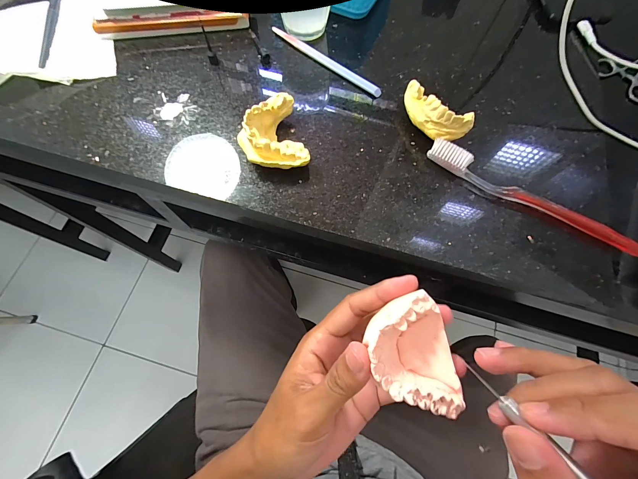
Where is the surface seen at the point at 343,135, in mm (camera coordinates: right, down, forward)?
(23, -98, 268)

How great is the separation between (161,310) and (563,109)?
108.4cm

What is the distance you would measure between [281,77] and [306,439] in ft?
1.010

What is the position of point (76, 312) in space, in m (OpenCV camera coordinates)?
(-1.020, 0.305, 1.194)

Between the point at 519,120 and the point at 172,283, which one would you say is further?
the point at 172,283

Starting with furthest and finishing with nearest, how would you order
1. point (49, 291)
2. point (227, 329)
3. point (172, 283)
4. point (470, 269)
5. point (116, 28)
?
1. point (49, 291)
2. point (172, 283)
3. point (227, 329)
4. point (116, 28)
5. point (470, 269)

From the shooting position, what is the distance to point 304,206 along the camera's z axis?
0.792 ft

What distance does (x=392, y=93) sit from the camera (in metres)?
0.287

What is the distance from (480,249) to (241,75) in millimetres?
280

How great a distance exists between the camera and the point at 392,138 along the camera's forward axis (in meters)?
0.268

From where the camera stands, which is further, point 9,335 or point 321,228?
point 9,335

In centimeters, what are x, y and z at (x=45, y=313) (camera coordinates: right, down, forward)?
(-108.3, 29.4, 112.8)

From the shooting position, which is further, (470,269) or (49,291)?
(49,291)

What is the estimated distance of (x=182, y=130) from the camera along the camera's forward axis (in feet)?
0.868

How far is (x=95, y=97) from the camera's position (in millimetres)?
273

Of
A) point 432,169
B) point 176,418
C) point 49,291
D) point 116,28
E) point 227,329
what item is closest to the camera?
point 432,169

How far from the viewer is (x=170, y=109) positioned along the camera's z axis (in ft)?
0.890

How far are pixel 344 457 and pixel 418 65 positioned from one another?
0.447 metres

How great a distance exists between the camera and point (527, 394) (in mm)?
135

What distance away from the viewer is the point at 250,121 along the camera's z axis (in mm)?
237

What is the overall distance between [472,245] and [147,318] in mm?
1016

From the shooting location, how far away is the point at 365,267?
1.146ft

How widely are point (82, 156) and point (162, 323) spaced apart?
2.736 ft
